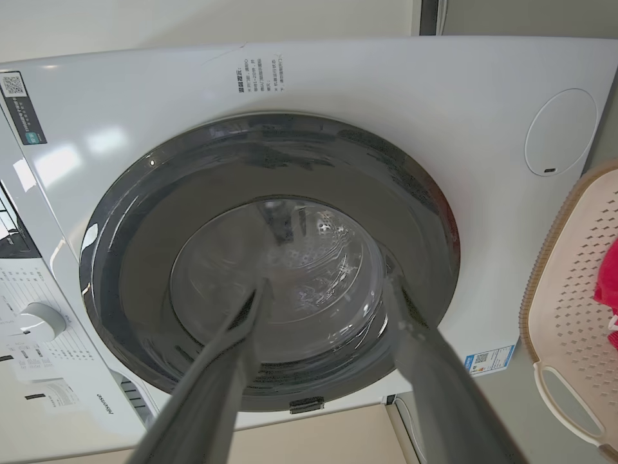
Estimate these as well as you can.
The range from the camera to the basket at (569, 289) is 0.328 m.
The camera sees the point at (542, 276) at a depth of 0.314 m.
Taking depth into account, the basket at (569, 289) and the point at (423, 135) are 0.236 m apart.
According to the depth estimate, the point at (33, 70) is 0.261 m from the camera.
